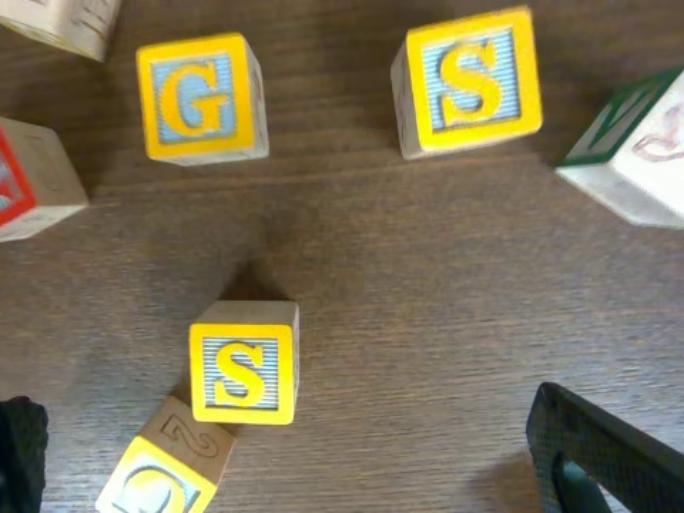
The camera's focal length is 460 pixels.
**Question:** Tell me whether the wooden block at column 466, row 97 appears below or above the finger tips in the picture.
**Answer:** above

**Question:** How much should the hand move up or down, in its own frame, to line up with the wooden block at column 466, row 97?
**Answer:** up: 0.057 m

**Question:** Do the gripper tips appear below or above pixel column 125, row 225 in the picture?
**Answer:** below

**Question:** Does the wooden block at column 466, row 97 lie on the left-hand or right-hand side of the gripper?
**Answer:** right

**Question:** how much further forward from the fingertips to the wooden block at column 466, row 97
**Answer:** 0.055 m

